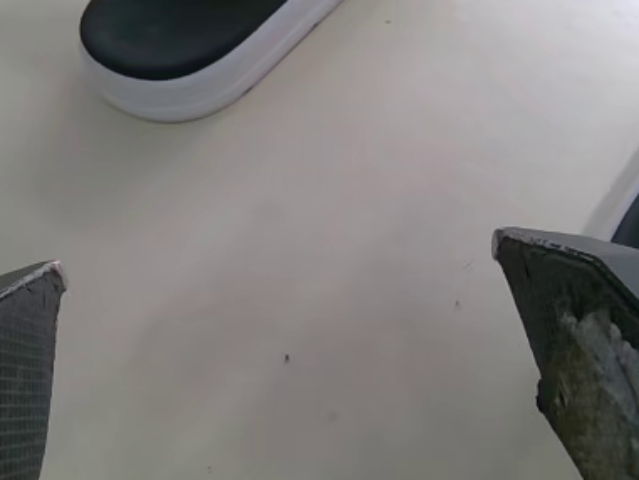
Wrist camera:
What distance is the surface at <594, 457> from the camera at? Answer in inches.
approximately 3.2 in
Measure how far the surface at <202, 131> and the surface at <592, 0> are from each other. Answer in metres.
approximately 0.157 m
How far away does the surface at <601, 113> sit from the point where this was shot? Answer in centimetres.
approximately 23.1 cm
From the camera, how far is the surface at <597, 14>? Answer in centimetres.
approximately 25.6 cm
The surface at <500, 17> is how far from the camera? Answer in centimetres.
approximately 25.7 cm
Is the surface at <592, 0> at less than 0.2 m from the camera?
no
